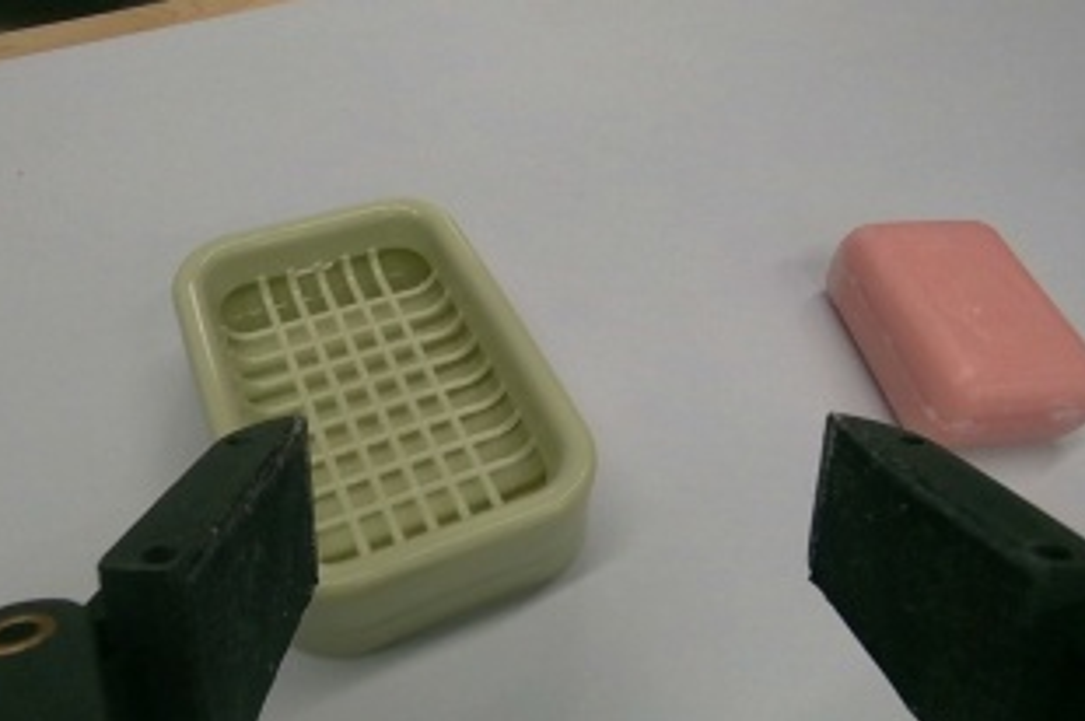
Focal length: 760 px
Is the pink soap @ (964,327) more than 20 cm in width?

no

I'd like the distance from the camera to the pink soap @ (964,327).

22.1 cm

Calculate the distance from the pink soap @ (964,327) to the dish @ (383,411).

17.0 cm

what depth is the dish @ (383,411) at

20.7 cm

